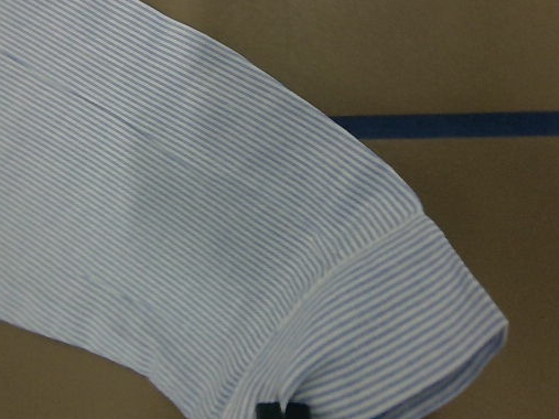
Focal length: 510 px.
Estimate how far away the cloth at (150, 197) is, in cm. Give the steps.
Actual span ≈ 14.4 cm
Opposite edges: (71, 343), (231, 51)
Span in the image = √((231 - 71)² + (343 - 51)²) = 333 px
Depth = focal length × actual span / span in the image = 510 × 14.4 / 333 = 22.1 cm
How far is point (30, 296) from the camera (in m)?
0.225
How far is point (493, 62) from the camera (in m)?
0.208
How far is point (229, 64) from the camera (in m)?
0.221
